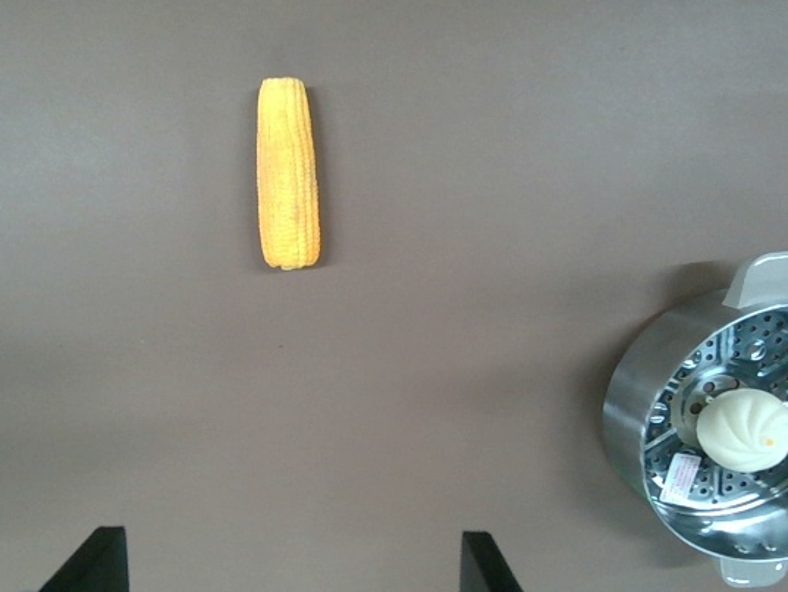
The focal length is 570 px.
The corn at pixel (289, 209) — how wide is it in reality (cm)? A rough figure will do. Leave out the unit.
5
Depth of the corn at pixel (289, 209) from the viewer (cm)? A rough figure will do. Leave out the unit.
47
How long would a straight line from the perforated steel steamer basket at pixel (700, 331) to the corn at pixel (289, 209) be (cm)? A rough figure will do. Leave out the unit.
35
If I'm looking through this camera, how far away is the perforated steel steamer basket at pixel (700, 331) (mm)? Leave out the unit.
466
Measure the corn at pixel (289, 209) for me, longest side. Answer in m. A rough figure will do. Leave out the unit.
0.15
